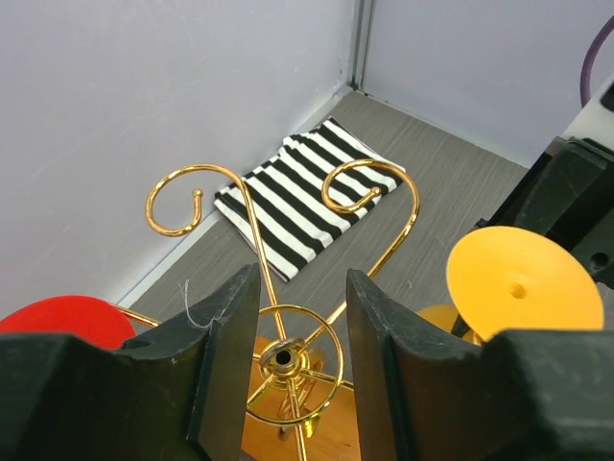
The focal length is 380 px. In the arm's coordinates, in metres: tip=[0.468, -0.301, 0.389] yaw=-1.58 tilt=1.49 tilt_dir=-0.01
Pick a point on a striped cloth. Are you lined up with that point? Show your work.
Striped cloth: pixel (299, 226)
Where the gripper would land if lowered straight down: (312, 421)
Error right in the picture ≈ -0.019 m
Error up in the picture ≈ 0.277 m
Picture right, in the arm's axes = (cos(yaw), sin(yaw)) = (cos(-1.58), sin(-1.58)) = (-0.009, -1.000)
Picture up, in the arm's axes = (-sin(yaw), cos(yaw)) = (1.000, -0.009)
Move = error right · picture right + error up · picture up = -0.019 · (-0.009, -1.000) + 0.277 · (1.000, -0.009) = (0.277, 0.017) m
Target = tip + move = (0.468, -0.301) + (0.277, 0.017) = (0.745, -0.284) m
Distance to move = √(0.277² + 0.017²) = 0.278 m
Lined up (within 0.02 m)? 0.278 ≥ 0.02, so no
